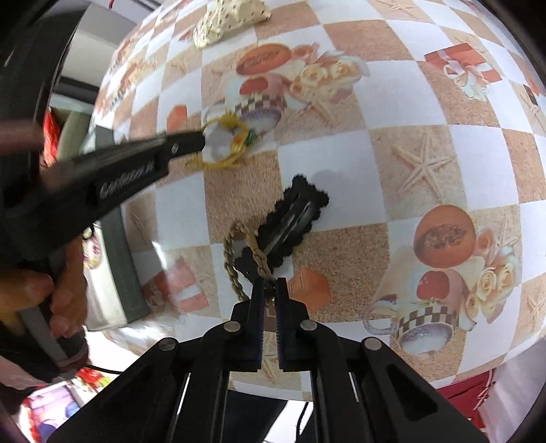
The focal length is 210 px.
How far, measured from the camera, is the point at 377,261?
121 millimetres

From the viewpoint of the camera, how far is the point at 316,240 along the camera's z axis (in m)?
0.136

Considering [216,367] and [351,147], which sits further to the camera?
[351,147]

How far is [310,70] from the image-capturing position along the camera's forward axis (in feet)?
0.421

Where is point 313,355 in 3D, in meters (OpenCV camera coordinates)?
(0.016, 0.044, 0.065)

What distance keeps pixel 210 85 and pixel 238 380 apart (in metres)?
0.285

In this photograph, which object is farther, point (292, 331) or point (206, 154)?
point (206, 154)

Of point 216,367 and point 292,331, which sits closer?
point 216,367

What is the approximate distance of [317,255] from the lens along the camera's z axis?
0.136 meters

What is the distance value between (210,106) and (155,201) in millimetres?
111

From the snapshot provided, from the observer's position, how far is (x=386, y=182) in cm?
11.7

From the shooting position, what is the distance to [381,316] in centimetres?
11.9

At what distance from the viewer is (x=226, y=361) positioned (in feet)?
0.206

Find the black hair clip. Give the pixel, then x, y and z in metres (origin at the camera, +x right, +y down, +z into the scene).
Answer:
(290, 222), at (0.015, -0.007, 0.134)

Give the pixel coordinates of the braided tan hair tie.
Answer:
(235, 262)

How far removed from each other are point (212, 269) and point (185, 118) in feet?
0.491

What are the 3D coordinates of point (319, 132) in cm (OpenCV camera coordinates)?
(3.6, -7.0, 13.1)

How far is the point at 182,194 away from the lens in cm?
17.8

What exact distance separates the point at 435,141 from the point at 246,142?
14.0 centimetres
